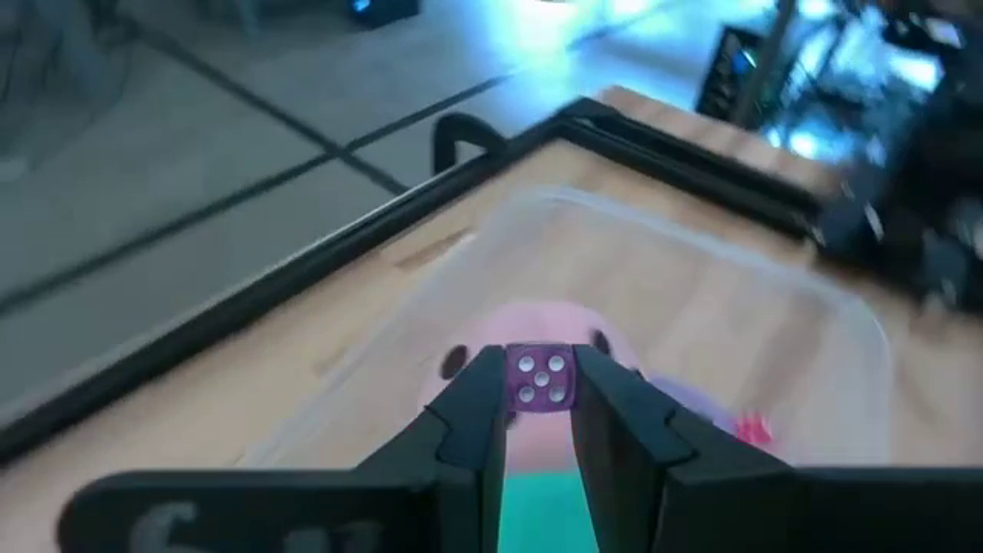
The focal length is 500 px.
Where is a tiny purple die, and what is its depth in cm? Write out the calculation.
Location: (541, 363)
Endpoints: (541, 343), (541, 412)
Size in pixels = 412 - 343 = 69 px
True size: about 1.4 cm
Depth = focal length * true size / size in pixels = 500 * 1.4 / 69 = 10.1 cm
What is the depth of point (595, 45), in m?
3.239
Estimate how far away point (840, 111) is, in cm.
225.3
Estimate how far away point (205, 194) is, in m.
1.933
